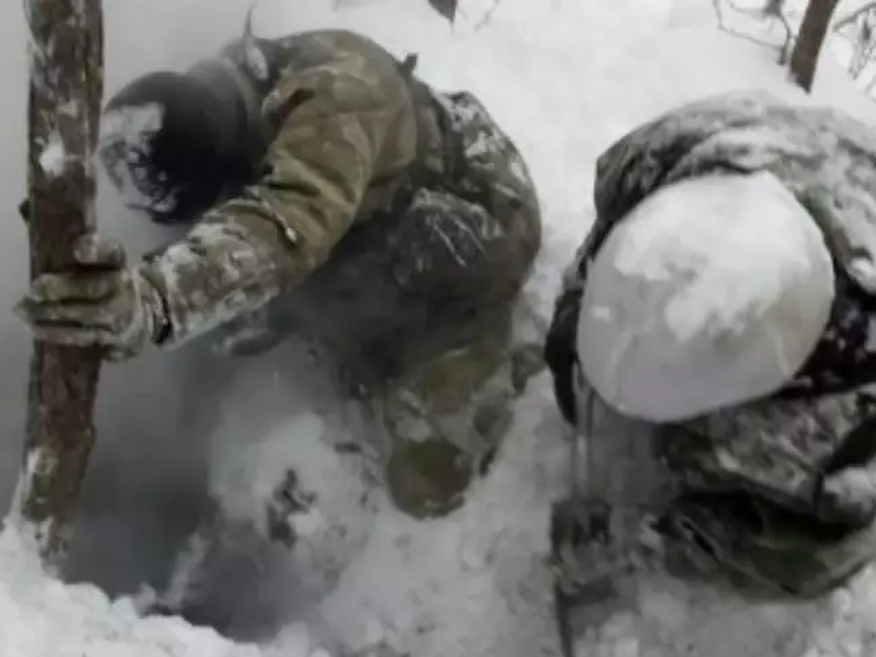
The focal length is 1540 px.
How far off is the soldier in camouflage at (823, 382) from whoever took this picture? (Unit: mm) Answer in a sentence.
The soldier in camouflage at (823, 382) is at a depth of 1734 millimetres.
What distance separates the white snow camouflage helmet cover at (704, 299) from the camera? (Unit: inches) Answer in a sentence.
The white snow camouflage helmet cover at (704, 299) sits 64.7 inches from the camera.
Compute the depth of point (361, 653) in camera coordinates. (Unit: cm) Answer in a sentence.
Relative to the camera, point (361, 653) sits at a depth of 221.2 centimetres.
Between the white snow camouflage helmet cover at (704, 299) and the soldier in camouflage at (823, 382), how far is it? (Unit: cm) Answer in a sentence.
From the soldier in camouflage at (823, 382) to the white snow camouflage helmet cover at (704, 299) it is 19.9 centimetres.
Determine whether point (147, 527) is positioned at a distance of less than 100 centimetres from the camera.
no
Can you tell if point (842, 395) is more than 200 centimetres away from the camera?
no
